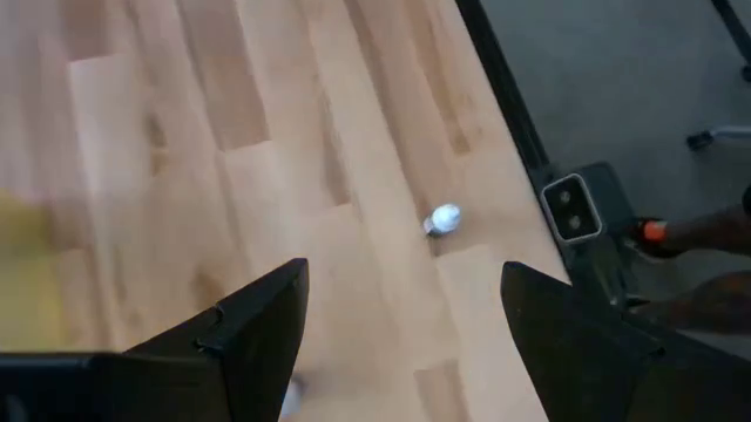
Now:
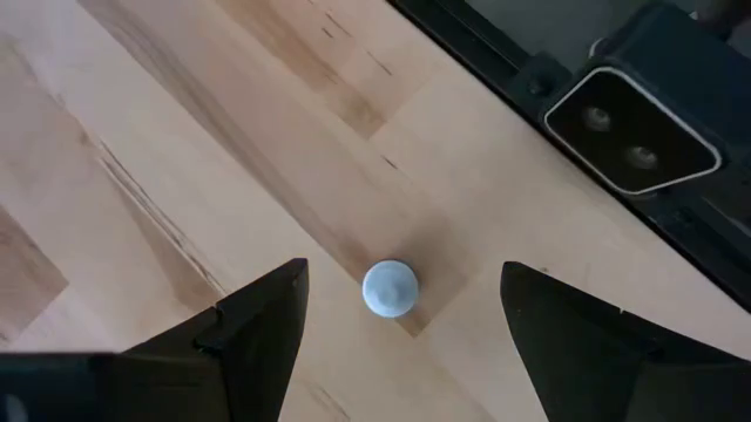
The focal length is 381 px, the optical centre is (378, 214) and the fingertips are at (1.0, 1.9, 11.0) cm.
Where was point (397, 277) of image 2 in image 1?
[453, 214]
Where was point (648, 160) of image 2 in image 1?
[577, 224]
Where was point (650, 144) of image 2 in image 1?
[580, 216]
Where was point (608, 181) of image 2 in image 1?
[556, 230]
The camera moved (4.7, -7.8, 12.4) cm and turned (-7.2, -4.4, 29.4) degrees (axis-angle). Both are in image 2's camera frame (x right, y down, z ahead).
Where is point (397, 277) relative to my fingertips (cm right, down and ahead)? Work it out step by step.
In image 1: (453, 214)
Lens distortion: small
Corrected for the turn = (453, 214) rotated by (7.2, 4.4, -29.4) degrees = (462, 122)
Disparity in y = 122 - 277 = -155 px
Pixels from centre = 122 - 214 = -92 px
Depth = (focal length · move down - pixels from centre · move ahead) / disparity = (381 · (-7.8) - (-92) · 12.4) / (-155) = (-2971.8 - (-1140.8)) / (-155) = -1831 / (-155) = 11.8 cm
Right of the camera = (x - centre x) · depth / focal length = (397 - 378) · 11.8 / 381 = 0.6 cm
Down from the camera = (y - centre y) · depth / focal length = (277 - 214) · 11.8 / 381 = 2.0 cm
From the fingertips = (right, down, depth) - fingertips = (0.6, 2.0, 11.8) - (1.0, 1.9, 11.0) = (-0.4, 0.1, 0.8) cm
Would the fingertips close on that exact spot? maybe
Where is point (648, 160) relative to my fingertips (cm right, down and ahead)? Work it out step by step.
In image 1: (577, 224)
Lens distortion: small
Corrected for the turn = (577, 224) rotated by (7.2, 4.4, -29.4) degrees = (585, 64)
Disparity in y = 64 - 160 = -96 px
Pixels from centre = 64 - 214 = -150 px
Depth = (focal length · move down - pixels from centre · move ahead) / disparity = (381 · (-7.8) - (-150) · 12.4) / (-96) = (-2971.8 - (-1860)) / (-96) = -1111.8 / (-96) = 11.6 cm
Right of the camera = (x - centre x) · depth / focal length = (648 - 378) · 11.6 / 381 = 8.2 cm
Down from the camera = (y - centre y) · depth / focal length = (160 - 214) · 11.6 / 381 = -1.6 cm
From the fingertips = (right, down, depth) - fingertips = (8.2, -1.6, 11.6) - (1.0, 1.9, 11.0) = (7.2, -3.5, 0.6) cm
Would the fingertips close on that exact spot? no
